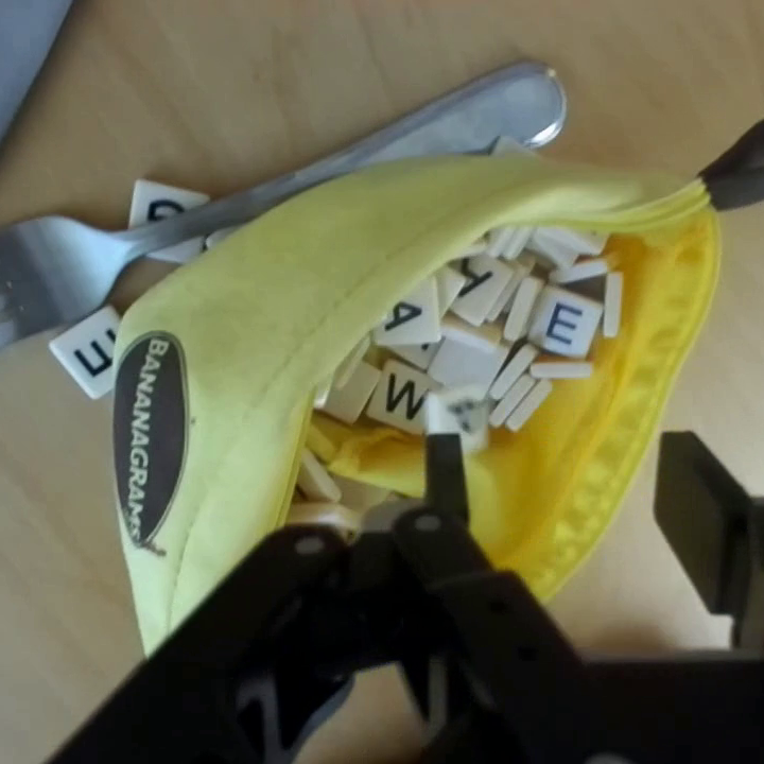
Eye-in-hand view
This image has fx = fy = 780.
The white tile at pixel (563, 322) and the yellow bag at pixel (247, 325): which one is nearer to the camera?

The yellow bag

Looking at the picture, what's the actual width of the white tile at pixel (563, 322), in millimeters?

Approx. 18 mm

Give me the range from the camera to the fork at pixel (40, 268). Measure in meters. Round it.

Approx. 0.19 m

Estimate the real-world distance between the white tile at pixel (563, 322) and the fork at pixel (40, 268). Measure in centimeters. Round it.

Approx. 14 cm

